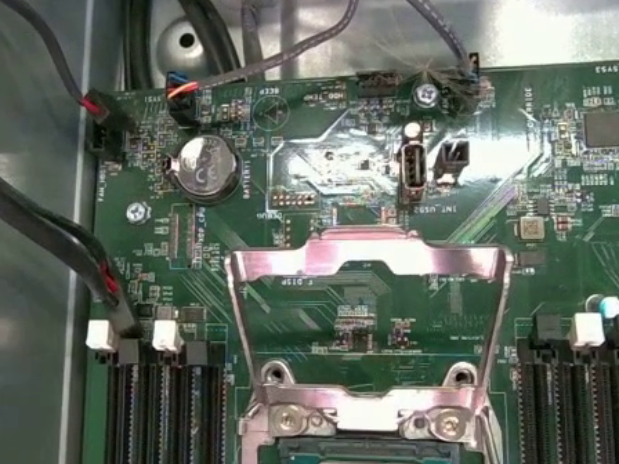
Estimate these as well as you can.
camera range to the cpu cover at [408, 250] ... 11.5 cm
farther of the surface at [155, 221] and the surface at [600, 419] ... the surface at [155, 221]
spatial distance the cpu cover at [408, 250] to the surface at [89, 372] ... 11.4 cm
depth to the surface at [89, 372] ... 16.9 cm
